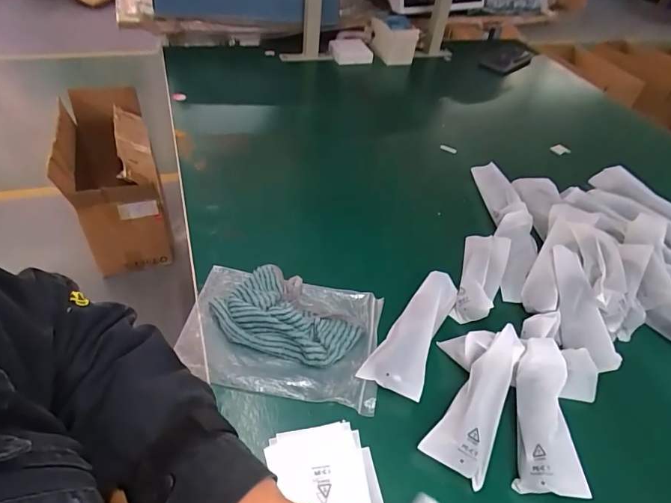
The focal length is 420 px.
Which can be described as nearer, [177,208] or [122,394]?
[122,394]

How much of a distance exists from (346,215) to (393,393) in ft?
2.02

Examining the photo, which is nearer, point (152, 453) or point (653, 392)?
point (152, 453)

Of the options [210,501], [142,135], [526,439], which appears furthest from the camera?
[142,135]

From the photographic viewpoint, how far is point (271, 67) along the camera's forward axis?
105.2 centimetres

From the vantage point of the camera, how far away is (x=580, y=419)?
422 mm

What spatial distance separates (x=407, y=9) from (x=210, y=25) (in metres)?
0.46

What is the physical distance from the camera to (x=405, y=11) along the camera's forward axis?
1032mm

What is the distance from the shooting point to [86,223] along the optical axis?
132.7 centimetres

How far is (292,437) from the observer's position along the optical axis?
14.83 inches

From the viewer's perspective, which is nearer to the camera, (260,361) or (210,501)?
(210,501)

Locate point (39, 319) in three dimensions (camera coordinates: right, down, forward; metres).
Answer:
(-0.187, 0.043, 0.263)

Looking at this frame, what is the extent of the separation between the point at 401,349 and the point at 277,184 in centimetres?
56.2

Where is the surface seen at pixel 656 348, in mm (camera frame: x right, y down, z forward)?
(372, 113, 497)

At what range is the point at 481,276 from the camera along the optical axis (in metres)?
0.52

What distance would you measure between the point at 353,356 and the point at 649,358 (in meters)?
0.34

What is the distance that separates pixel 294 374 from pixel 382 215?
64.5cm

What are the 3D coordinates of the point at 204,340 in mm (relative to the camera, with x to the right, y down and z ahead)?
(-137, 94, 440)

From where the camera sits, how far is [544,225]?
619 millimetres

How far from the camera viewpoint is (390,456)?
395 millimetres

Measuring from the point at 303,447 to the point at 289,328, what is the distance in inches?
4.45

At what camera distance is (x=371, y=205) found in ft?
3.25

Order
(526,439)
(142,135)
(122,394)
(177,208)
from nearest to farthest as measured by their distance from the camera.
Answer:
1. (122,394)
2. (526,439)
3. (142,135)
4. (177,208)
